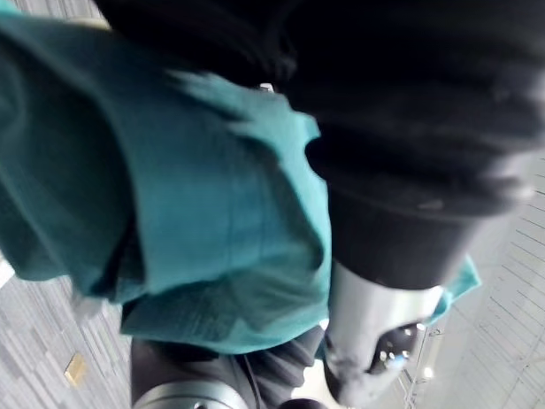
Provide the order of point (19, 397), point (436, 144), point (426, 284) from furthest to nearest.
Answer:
point (19, 397)
point (426, 284)
point (436, 144)

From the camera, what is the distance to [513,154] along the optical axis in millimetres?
66

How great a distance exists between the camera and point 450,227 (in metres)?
0.080

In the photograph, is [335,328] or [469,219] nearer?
[469,219]

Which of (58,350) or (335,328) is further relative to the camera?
(58,350)

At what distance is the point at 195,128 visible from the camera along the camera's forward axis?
70 mm

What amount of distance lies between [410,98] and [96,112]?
0.080m

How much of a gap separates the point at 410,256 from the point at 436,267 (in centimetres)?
1.2

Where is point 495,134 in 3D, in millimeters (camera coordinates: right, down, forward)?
(53, -17, 63)

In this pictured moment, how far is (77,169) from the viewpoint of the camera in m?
0.096

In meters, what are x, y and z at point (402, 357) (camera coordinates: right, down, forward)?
(0.056, 0.065, 0.111)

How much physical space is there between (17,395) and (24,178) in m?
1.326

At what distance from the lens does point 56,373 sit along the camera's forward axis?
44.31 inches

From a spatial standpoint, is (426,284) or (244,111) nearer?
(244,111)

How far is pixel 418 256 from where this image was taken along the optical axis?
0.088 m

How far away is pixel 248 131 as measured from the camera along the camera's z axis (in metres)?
0.074

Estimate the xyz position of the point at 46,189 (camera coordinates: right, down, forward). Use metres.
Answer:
(-0.082, -0.005, 0.102)

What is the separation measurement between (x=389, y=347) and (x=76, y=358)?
1.634 m

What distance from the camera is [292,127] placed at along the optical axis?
80 mm

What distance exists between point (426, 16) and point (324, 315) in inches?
3.95

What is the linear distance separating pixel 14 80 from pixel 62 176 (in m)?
0.031

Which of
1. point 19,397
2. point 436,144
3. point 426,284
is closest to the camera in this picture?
point 436,144

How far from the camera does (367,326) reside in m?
0.110
